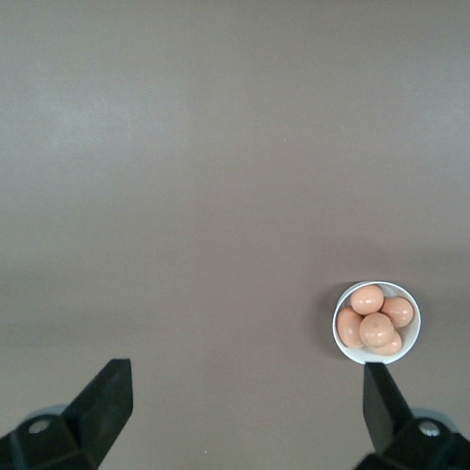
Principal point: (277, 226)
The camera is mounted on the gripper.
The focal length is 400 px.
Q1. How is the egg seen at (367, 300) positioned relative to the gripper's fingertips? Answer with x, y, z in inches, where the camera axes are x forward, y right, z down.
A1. 13.8, 5.0, 1.5

